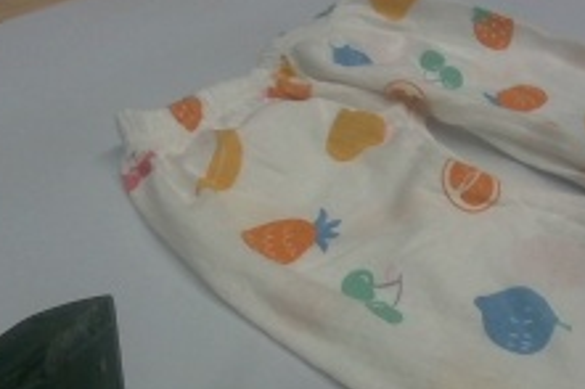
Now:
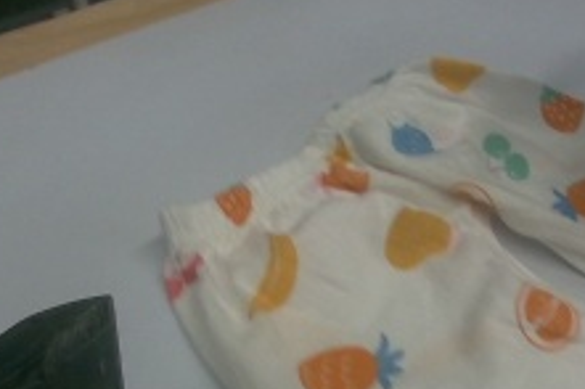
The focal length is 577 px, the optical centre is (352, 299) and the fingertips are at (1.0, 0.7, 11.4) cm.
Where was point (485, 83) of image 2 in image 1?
[420, 9]
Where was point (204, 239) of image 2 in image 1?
[158, 140]
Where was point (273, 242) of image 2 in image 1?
[220, 135]
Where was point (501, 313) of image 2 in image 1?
[428, 182]
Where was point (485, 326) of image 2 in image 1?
[414, 194]
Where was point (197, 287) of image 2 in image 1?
[150, 176]
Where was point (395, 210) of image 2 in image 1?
[335, 112]
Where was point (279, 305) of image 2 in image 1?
[226, 187]
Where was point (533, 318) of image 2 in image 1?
[457, 185]
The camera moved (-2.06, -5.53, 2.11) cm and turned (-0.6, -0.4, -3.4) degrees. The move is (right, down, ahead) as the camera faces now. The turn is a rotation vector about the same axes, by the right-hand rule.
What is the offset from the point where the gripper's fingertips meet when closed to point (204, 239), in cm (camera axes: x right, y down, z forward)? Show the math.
In image 1: (158, 140)
Lens distortion: small
Corrected for the turn = (158, 140) rotated by (0.6, 0.4, 3.4) degrees = (172, 123)
Disparity in y = 123 - 239 = -116 px
Pixels from centre = 123 - 299 = -176 px
Depth = (focal length * move down - pixels from centre * move ahead) / disparity = (577 * (-5.53) - (-176) * 2.11) / (-116) = (-3190.81 - (-371.36)) / (-116) = -2819.45 / (-116) = 24.3 cm
Right of the camera = (x - centre x) * depth / focal length = (204 - 352) * 24.3 / 577 = -6.2 cm
Down from the camera = (y - centre y) * depth / focal length = (239 - 299) * 24.3 / 577 = -2.5 cm
Offset = (right, down, depth) - fingertips = (-6.2, -2.5, 24.3) - (1.0, 0.7, 11.4) = (-7.2, -3.2, 12.9) cm
Between the fingers? no
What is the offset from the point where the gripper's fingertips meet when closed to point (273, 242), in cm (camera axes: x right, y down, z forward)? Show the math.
In image 1: (220, 135)
Lens distortion: small
Corrected for the turn = (220, 135) rotated by (0.6, 0.4, 3.4) degrees = (234, 121)
Disparity in y = 121 - 242 = -121 px
Pixels from centre = 121 - 299 = -178 px
Depth = (focal length * move down - pixels from centre * move ahead) / disparity = (577 * (-5.53) - (-178) * 2.11) / (-121) = (-3190.81 - (-375.58)) / (-121) = -2815.23 / (-121) = 23.3 cm
Right of the camera = (x - centre x) * depth / focal length = (273 - 352) * 23.3 / 577 = -3.2 cm
Down from the camera = (y - centre y) * depth / focal length = (242 - 299) * 23.3 / 577 = -2.3 cm
Offset = (right, down, depth) - fingertips = (-3.2, -2.3, 23.3) - (1.0, 0.7, 11.4) = (-4.2, -3.0, 11.9) cm
Between the fingers? no
